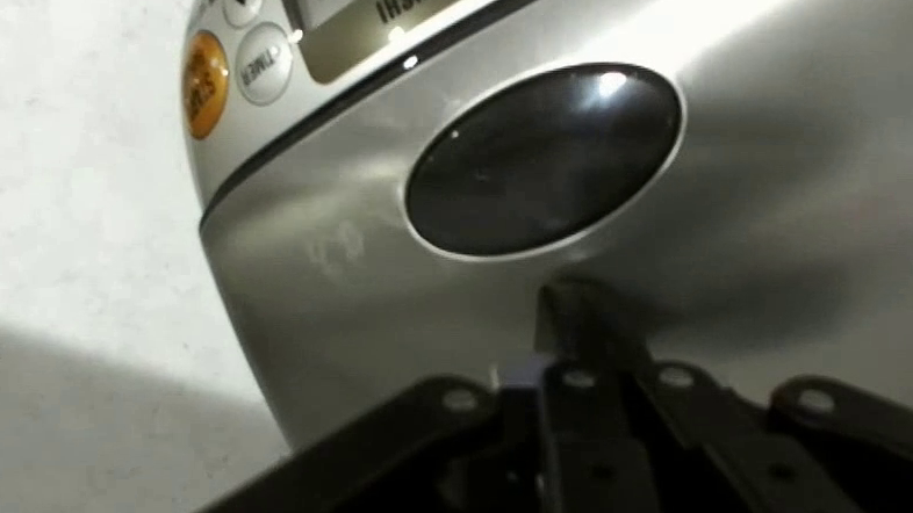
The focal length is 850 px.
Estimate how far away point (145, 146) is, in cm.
42.2
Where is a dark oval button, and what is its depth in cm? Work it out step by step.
Pixel: (546, 160)
Edges: (415, 232), (672, 88)
Apparent size = √((672 - 415)² + (232 - 88)²) = 295 px
Actual size ≈ 6.1 cm
Depth = focal length × actual size / apparent size = 850 × 6.1 / 295 = 17.6 cm
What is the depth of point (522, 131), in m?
0.175
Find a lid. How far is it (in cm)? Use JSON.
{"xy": [903, 201], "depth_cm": 16.1}
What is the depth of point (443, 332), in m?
0.194
